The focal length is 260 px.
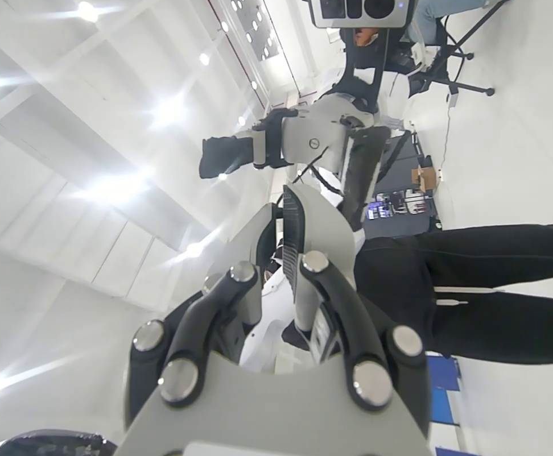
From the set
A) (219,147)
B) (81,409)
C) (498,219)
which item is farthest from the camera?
(81,409)

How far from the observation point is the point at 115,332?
12.478ft

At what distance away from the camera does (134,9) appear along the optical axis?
3599 millimetres

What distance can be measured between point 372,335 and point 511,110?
2467 mm

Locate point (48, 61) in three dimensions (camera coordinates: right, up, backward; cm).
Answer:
(-273.7, 200.6, -285.0)

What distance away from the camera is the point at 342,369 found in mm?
65

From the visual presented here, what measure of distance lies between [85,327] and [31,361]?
0.551m

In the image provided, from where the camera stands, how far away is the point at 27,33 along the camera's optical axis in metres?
2.684

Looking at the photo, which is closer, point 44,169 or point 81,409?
point 44,169

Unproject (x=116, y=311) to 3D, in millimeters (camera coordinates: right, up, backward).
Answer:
(-2301, -1164, -3806)

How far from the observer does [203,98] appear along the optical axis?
4757 millimetres

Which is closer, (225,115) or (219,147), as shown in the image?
(219,147)

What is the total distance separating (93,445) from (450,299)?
86.4 centimetres

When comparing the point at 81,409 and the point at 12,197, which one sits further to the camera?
the point at 81,409

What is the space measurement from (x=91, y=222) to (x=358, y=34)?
4.076 meters

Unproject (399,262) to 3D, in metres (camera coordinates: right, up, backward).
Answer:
(0.367, -0.097, -0.770)

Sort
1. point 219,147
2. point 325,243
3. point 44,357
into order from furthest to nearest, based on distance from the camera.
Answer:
1. point 44,357
2. point 219,147
3. point 325,243

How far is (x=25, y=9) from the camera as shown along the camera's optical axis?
2647mm

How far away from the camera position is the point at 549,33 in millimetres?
1207

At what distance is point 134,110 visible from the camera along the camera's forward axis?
368.8 cm

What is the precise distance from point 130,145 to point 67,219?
128.6 cm

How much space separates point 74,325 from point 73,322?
0.053 m

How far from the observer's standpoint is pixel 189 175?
4530 millimetres
